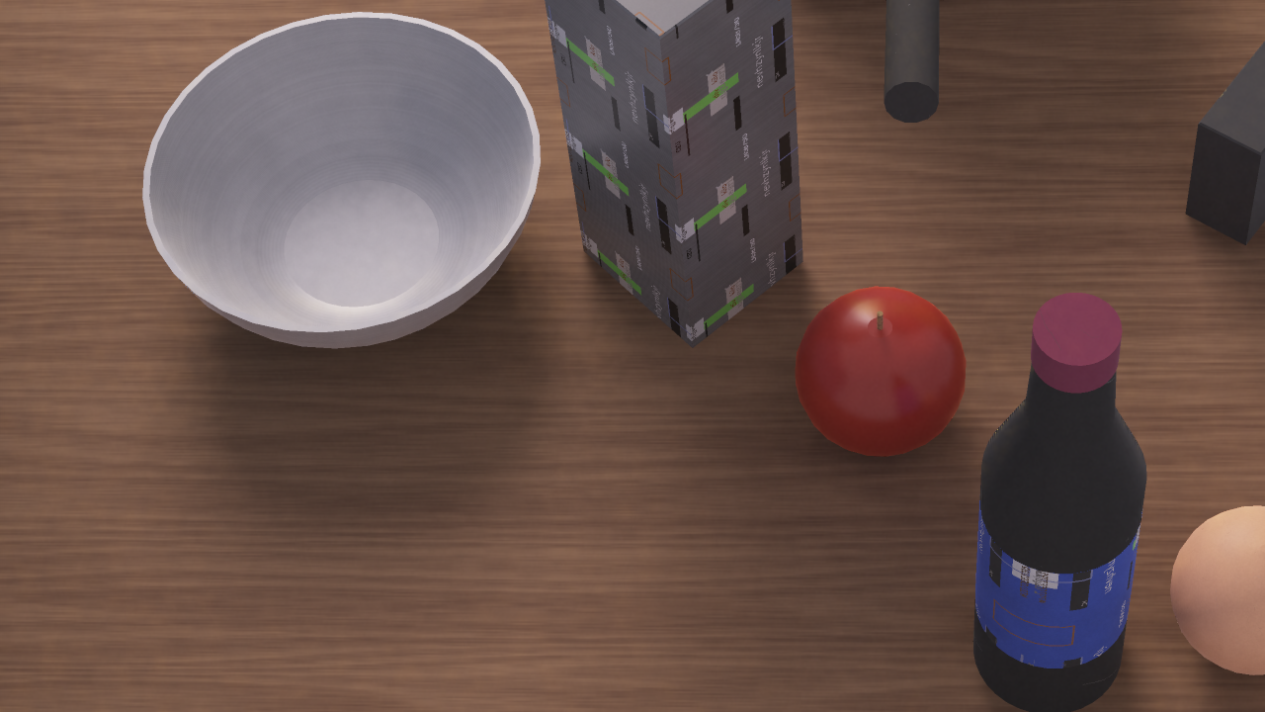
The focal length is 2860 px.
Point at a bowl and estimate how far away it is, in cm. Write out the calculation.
Position in the image: (343, 178)
Endpoints: (143, 179), (537, 179)
Size in the image = 537 - 143 = 394 px
Actual size: about 17.2 cm
Depth = focal length * actual size / size in the image = 2860 * 17.2 / 394 = 124.9 cm
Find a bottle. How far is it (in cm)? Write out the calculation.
Position in the image: (1059, 519)
Endpoints: (979, 497), (1141, 507)
Size in the image = sqrt((1141 - 979)^2 + (507 - 497)^2) = 162 px
Actual size: about 5.8 cm
Depth = focal length * actual size / size in the image = 2860 * 5.8 / 162 = 102.4 cm
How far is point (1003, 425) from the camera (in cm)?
104.1
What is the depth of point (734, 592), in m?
1.187
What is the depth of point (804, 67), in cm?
133.8
